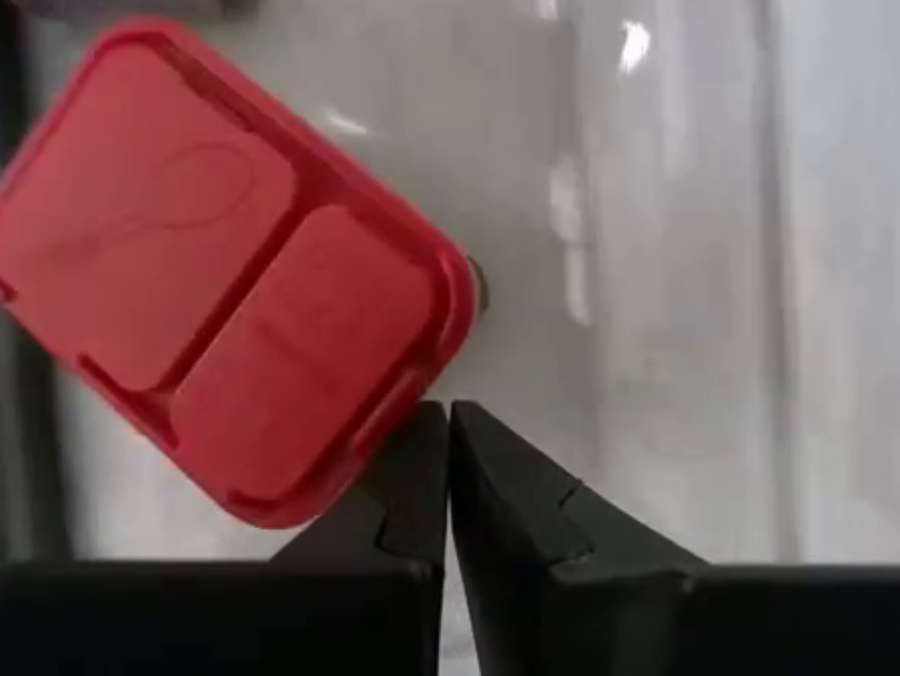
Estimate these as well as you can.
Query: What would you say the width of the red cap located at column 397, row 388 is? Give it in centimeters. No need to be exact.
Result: Approx. 5 cm
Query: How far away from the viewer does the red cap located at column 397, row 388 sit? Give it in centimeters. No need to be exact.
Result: Approx. 9 cm
